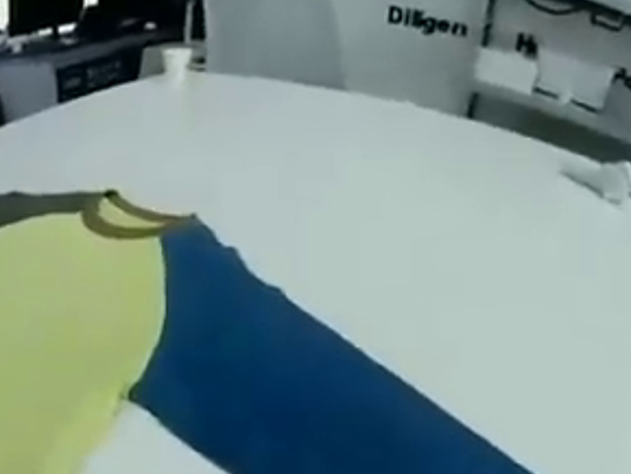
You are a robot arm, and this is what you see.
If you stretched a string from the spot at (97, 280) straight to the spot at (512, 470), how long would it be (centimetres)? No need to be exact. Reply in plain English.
The Euclidean distance from the spot at (97, 280) to the spot at (512, 470) measures 33 centimetres.
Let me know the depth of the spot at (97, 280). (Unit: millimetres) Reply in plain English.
In this image, the depth of the spot at (97, 280) is roughly 347 millimetres.
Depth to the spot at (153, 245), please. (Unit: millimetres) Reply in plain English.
The estimated depth of the spot at (153, 245) from the camera is 396 millimetres.
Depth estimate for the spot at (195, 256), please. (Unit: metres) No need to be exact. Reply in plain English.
The distance from the camera to the spot at (195, 256) is 0.38 metres.
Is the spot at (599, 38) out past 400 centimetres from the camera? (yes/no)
No.
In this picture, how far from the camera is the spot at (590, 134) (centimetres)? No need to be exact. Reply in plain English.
The distance between the lens and the spot at (590, 134) is 212 centimetres.
